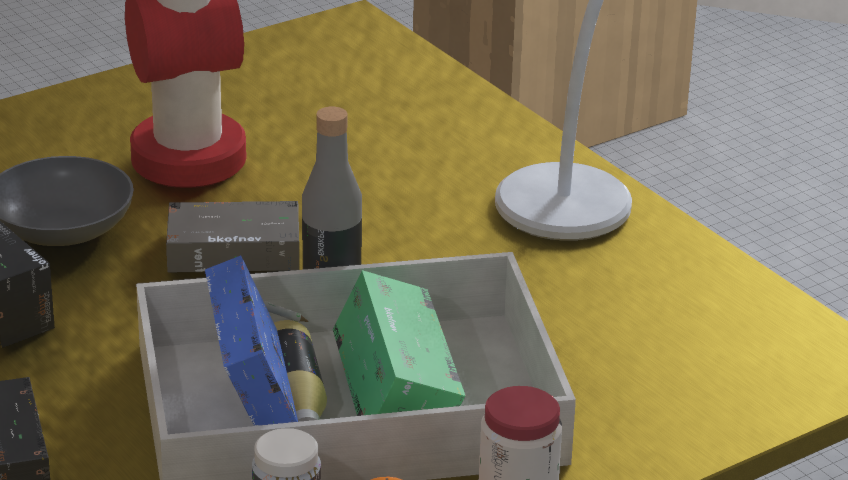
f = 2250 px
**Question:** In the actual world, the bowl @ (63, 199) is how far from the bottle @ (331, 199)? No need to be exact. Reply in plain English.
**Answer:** The 3D distance between the bowl @ (63, 199) and the bottle @ (331, 199) comes to 0.4 metres.

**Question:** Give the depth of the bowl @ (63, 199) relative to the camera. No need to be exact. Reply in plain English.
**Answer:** The range from the camera to the bowl @ (63, 199) is 2.5 metres.

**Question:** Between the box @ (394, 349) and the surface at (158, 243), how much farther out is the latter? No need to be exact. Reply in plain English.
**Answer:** The extra depth of the surface at (158, 243) over the box @ (394, 349) is 0.3 metres.

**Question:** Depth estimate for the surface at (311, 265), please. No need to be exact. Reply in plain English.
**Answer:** By my estimate, the surface at (311, 265) is 2.3 metres from the camera.

